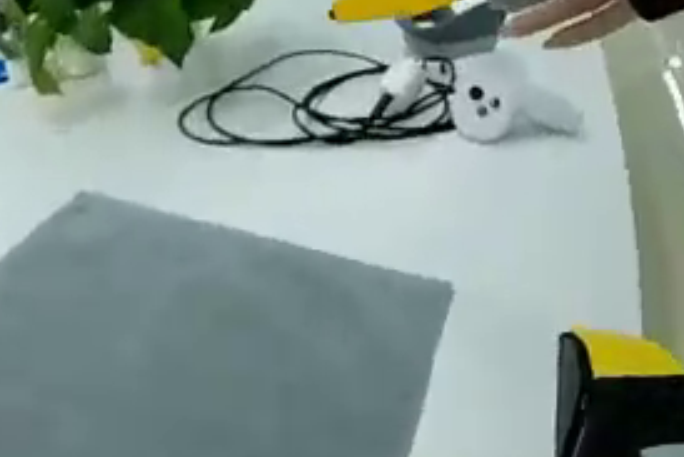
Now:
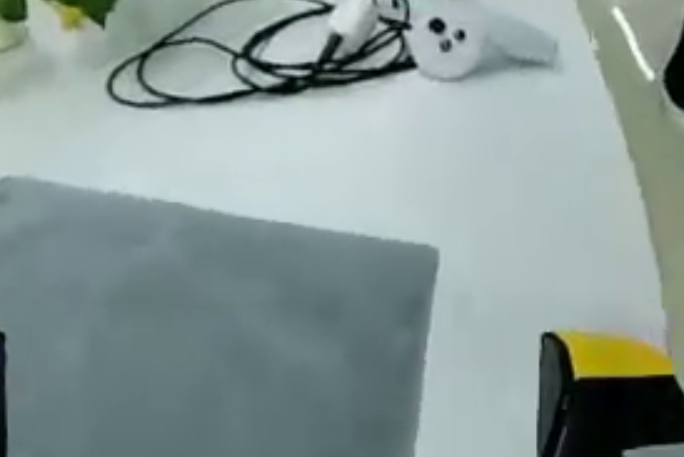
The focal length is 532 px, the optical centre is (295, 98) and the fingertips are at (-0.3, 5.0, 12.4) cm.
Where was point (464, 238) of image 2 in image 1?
[480, 279]
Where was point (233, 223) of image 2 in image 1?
[281, 249]
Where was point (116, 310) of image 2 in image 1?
[166, 317]
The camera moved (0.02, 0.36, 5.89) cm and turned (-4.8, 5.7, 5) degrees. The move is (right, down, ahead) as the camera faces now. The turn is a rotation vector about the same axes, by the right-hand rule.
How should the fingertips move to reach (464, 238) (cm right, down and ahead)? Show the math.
Same point in image 1: (480, 279)
Lens distortion: too large to triangulate
Estimated depth ≈ 29.5 cm
Right of the camera ≈ 10.0 cm
Down from the camera ≈ 8.3 cm
From the fingertips = (right, down, depth) - fingertips = (10.0, 8.3, 29.5) - (-0.3, 5.0, 12.4) = (10.3, 3.3, 17.1) cm
Between the fingers? no
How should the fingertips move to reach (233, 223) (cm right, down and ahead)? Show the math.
Same point in image 1: (281, 249)
Lens distortion: too large to triangulate
Estimated depth ≈ 32.9 cm
Right of the camera ≈ -3.9 cm
Down from the camera ≈ 7.9 cm
From the fingertips = (right, down, depth) - fingertips = (-3.9, 7.9, 32.9) - (-0.3, 5.0, 12.4) = (-3.6, 2.9, 20.5) cm
Between the fingers? no
